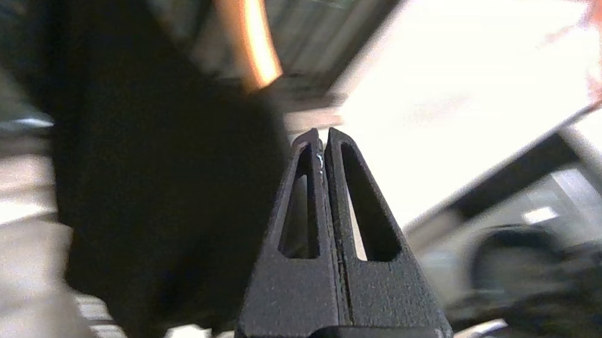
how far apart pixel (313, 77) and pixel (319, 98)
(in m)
0.17 metres.

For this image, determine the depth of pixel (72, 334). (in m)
1.17 metres.

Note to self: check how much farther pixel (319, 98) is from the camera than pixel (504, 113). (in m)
0.41 metres.

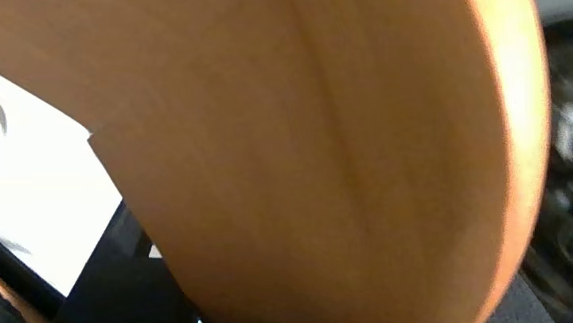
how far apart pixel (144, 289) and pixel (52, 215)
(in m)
0.64 metres.

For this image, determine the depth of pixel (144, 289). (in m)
0.09 metres.

